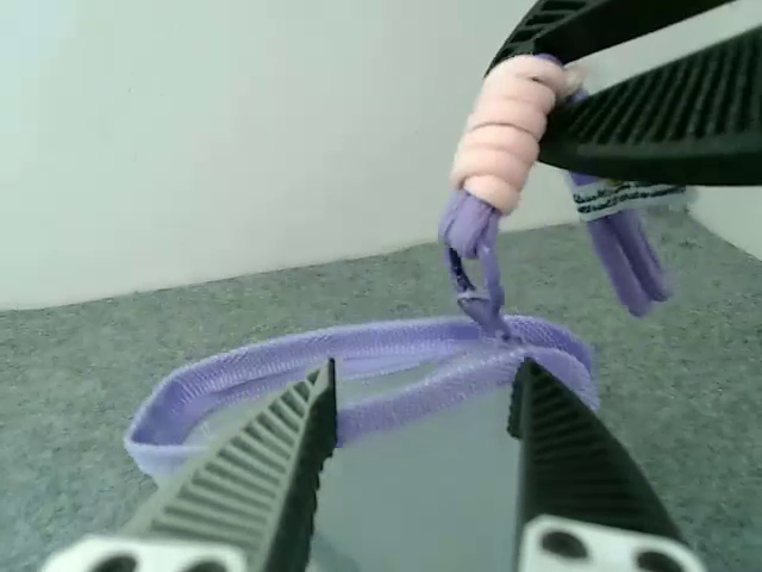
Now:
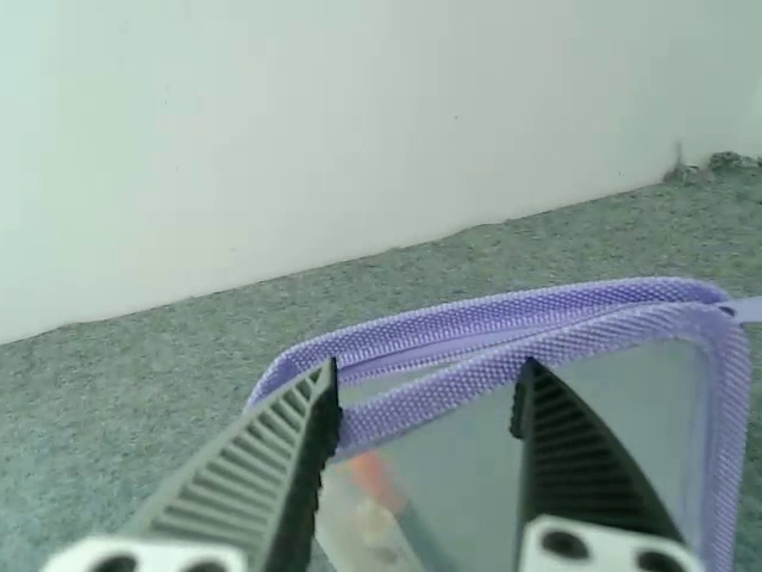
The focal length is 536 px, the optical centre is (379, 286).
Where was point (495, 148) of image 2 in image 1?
[447, 172]
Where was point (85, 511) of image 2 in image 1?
[8, 507]
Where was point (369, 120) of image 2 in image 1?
[330, 134]
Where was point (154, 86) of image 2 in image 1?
[116, 78]
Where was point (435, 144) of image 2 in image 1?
[391, 163]
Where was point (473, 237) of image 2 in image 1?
[420, 255]
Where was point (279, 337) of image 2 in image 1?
[223, 339]
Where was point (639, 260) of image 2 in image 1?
[571, 289]
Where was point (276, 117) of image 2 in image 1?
[238, 121]
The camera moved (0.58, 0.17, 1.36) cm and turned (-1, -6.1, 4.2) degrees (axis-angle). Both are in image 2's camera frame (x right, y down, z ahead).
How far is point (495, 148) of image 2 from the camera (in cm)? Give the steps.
Same point in image 1: (447, 172)
Lens distortion: small
Without the rotation = (447, 172) rotated by (1, 6.1, -4.2) degrees = (497, 153)
Shift in y = 153 - 148 = 5 px, too small to triangulate
Estimated depth ~ 55.9 cm
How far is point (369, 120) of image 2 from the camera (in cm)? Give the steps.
Same point in image 1: (330, 134)
Lens distortion: small
Without the rotation = (330, 134) rotated by (1, 6.1, -4.2) degrees = (376, 127)
Shift in x = 376 - 369 = 7 px, too small to triangulate
Estimated depth ~ 49.0 cm
